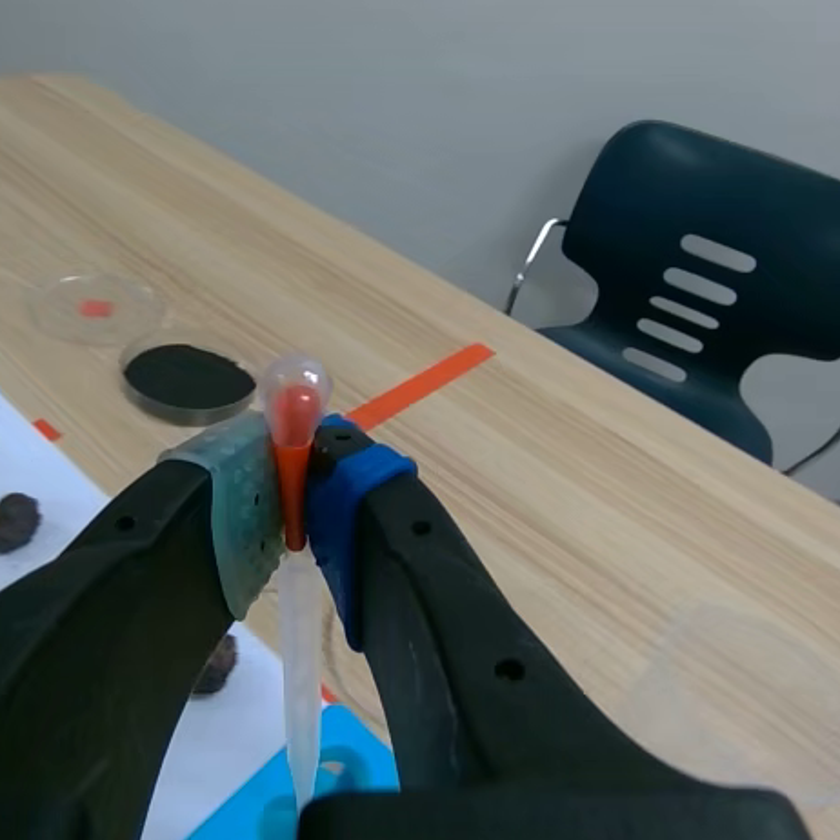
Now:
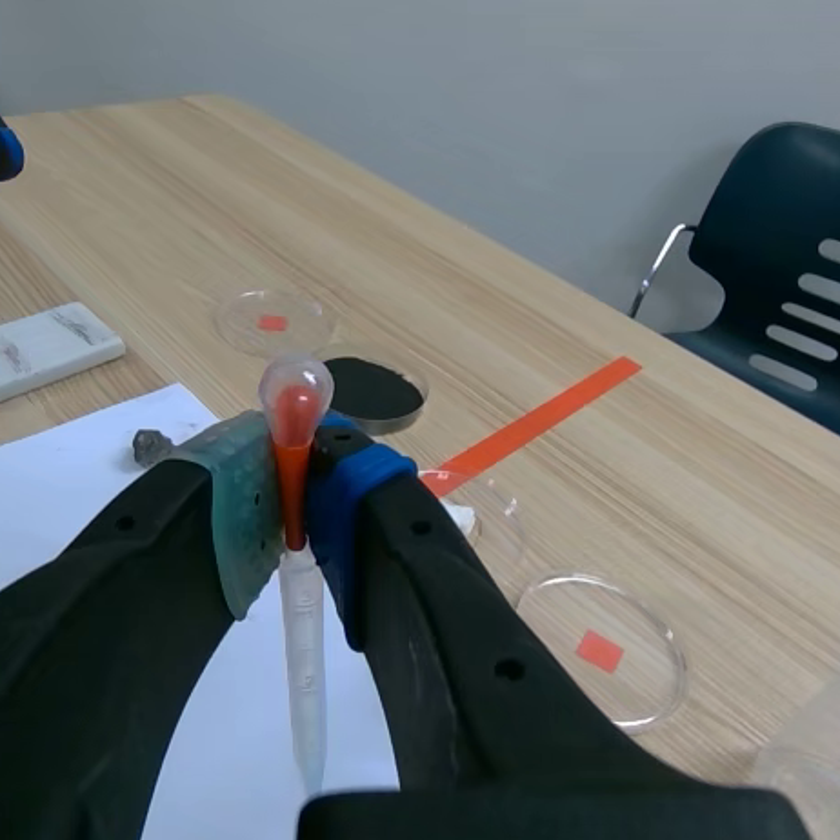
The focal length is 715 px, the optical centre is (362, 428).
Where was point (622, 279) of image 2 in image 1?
[497, 273]
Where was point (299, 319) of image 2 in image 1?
[127, 304]
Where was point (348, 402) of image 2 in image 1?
[170, 391]
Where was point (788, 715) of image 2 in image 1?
[619, 703]
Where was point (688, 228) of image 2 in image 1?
[560, 222]
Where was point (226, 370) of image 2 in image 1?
[35, 358]
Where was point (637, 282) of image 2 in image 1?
[511, 276]
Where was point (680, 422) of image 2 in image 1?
[529, 407]
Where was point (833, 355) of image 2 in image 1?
[699, 347]
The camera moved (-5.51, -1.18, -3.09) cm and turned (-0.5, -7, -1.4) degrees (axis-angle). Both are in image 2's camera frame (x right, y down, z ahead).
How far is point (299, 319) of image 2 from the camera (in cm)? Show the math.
Same point in image 1: (127, 304)
Lens distortion: small
Without the rotation = (127, 304) rotated by (0.5, 7, 1.4) degrees = (223, 297)
Parallax in x = 223 − 299 = -76 px
Pixels from centre = 223 − 362 = -139 px
Depth = (focal length × move right − pixels from centre × move ahead) / parallax = (715 × (-5.51) − (-139) × (-3.09)) / (-76) = (-3939.65 − 429.51) / (-76) = -4369.16 / (-76) = 57.5 cm
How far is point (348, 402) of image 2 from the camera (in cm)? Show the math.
Same point in image 1: (170, 391)
Lens distortion: small
Without the rotation = (170, 391) rotated by (0.5, 7, 1.4) degrees = (262, 382)
Parallax in x = 262 − 348 = -86 px
Pixels from centre = 262 − 362 = -100 px
Depth = (focal length × move right − pixels from centre × move ahead) / parallax = (715 × (-5.51) − (-100) × (-3.09)) / (-86) = (-3939.65 − 309) / (-86) = -4248.65 / (-86) = 49.4 cm
